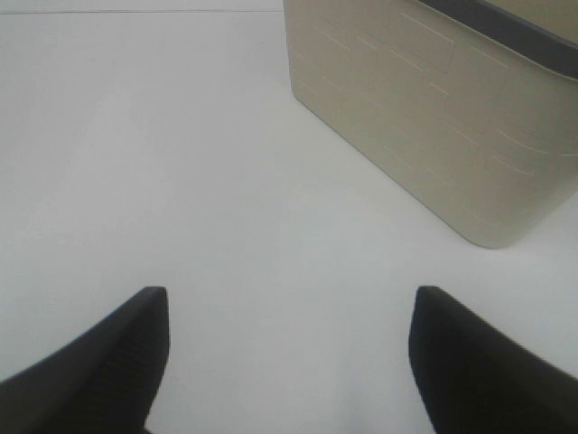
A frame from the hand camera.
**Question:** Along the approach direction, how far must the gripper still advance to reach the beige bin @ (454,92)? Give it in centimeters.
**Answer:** 23.7 cm

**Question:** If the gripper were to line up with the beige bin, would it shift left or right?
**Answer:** Right

